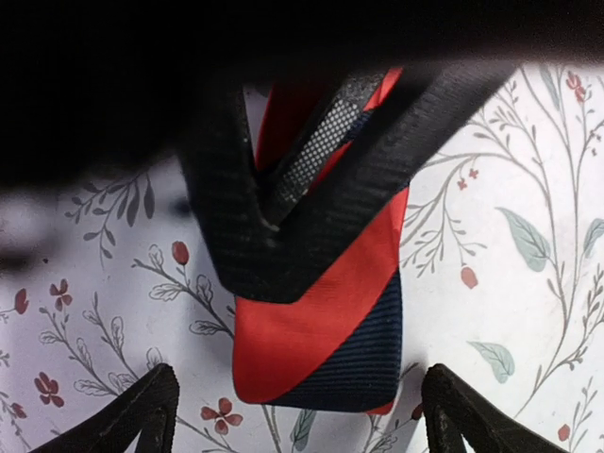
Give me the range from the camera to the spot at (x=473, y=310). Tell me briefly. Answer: The spot at (x=473, y=310) is at a depth of 0.097 m.
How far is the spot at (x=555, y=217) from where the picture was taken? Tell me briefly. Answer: Measured from the camera, the spot at (x=555, y=217) is 0.101 m away.
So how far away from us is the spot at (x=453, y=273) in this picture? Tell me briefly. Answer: The spot at (x=453, y=273) appears at a camera distance of 0.099 m.
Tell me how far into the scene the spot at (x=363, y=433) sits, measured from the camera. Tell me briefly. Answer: The spot at (x=363, y=433) has a depth from the camera of 0.093 m.
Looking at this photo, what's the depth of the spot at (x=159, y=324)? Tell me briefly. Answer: The distance between the lens and the spot at (x=159, y=324) is 0.098 m.
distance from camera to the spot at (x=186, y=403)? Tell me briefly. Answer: The camera is separated from the spot at (x=186, y=403) by 0.095 m.
